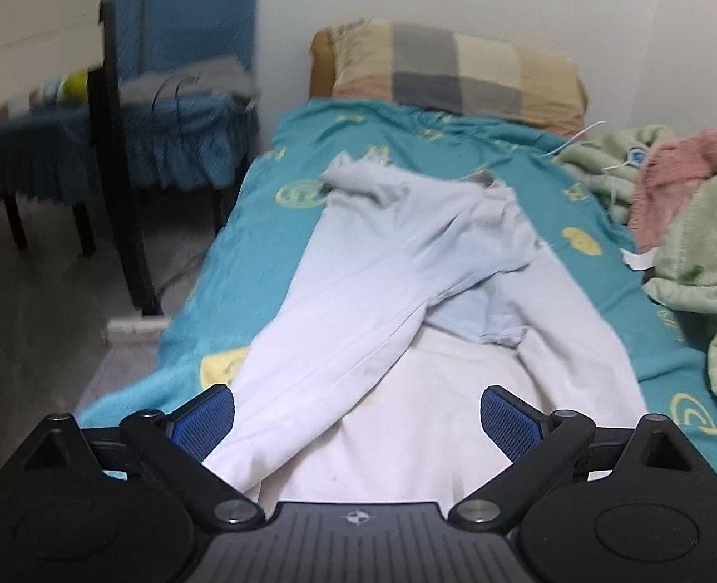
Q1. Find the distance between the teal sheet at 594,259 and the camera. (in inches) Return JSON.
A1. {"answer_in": 19.5}

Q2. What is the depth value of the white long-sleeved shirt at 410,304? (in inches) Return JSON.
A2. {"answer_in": 13.6}

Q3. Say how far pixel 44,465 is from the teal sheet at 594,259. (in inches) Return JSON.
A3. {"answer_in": 23.0}

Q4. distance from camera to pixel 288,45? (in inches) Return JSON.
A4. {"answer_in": 45.4}

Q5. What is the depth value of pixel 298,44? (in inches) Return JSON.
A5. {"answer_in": 45.3}

